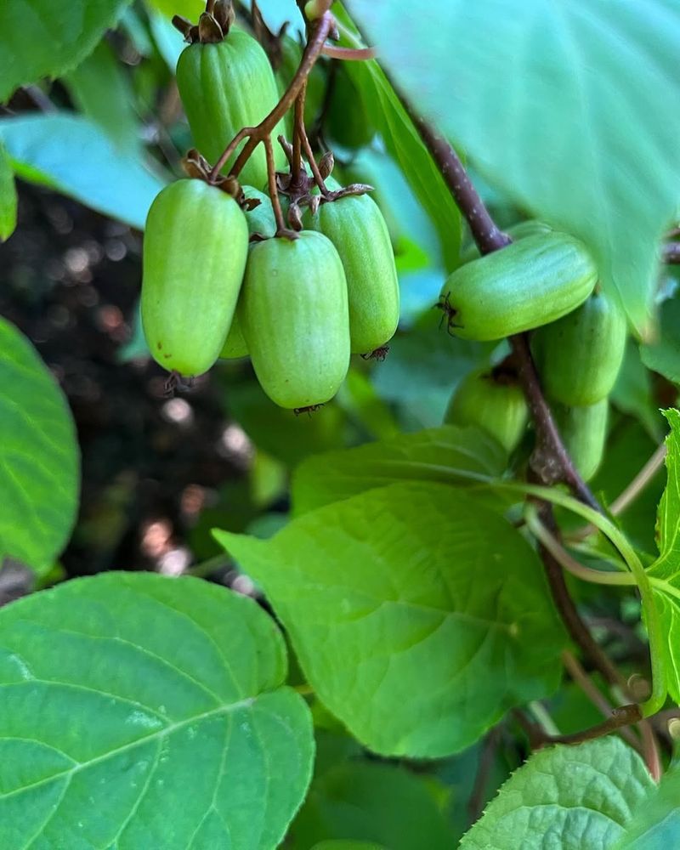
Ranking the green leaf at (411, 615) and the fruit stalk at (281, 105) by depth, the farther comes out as the green leaf.
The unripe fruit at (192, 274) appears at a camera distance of 18 centimetres.
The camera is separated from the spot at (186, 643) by 24 centimetres.
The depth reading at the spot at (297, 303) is 18 centimetres.
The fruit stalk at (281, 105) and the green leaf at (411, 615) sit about 11 centimetres from each other.
